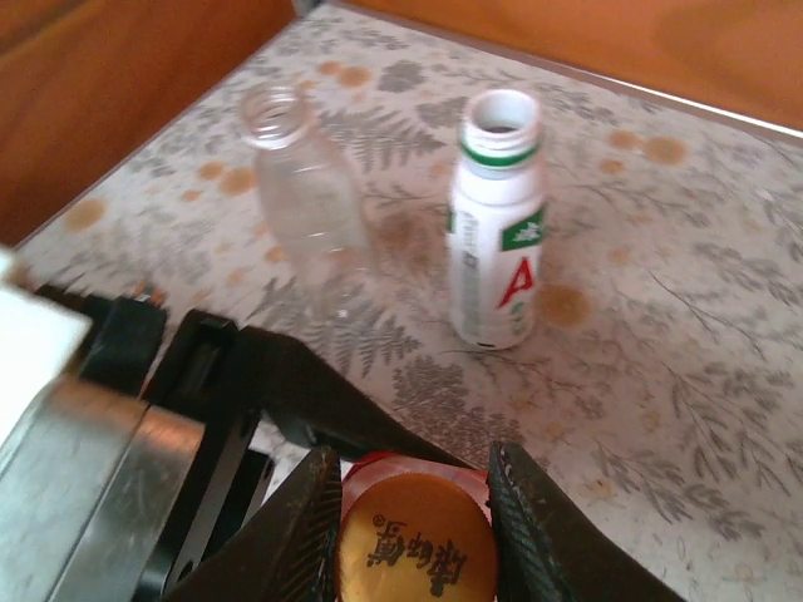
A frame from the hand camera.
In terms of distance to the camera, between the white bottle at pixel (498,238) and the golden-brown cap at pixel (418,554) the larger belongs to the white bottle.
